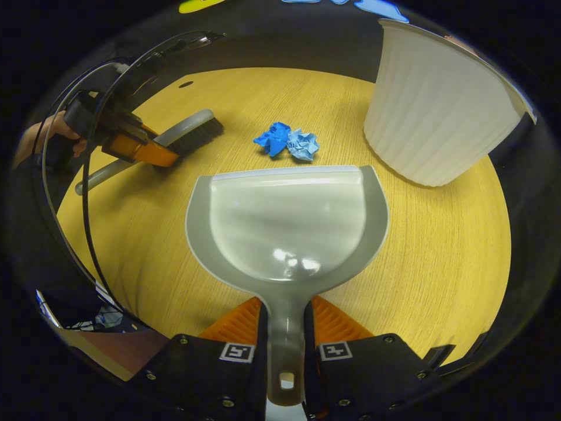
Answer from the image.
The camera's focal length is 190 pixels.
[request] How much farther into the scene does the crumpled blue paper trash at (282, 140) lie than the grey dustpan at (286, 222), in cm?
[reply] 4.1 cm
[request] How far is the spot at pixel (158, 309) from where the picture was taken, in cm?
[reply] 16.1 cm
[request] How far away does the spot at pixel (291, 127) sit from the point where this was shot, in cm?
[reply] 25.7 cm
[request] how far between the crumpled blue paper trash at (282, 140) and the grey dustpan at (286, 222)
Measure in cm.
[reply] 11.8 cm
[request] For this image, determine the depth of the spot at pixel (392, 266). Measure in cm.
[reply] 16.5 cm
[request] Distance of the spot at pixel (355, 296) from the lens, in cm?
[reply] 15.7 cm
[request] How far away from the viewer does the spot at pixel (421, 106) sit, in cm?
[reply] 11.0 cm
